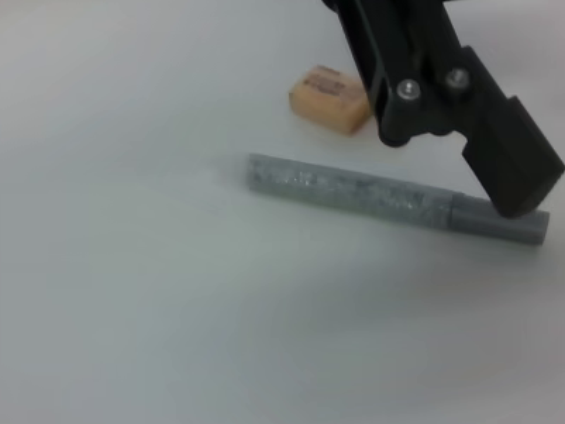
Seen from the camera, the point at (276, 123) lies at a depth of 36.8 cm.
Measured from the camera, the point at (19, 35) is 43.2 cm away.
The camera sees the point at (538, 247) at a depth of 30.9 cm.
Between the point at (419, 330) and the point at (297, 27), the one more in the foreground is the point at (419, 330).
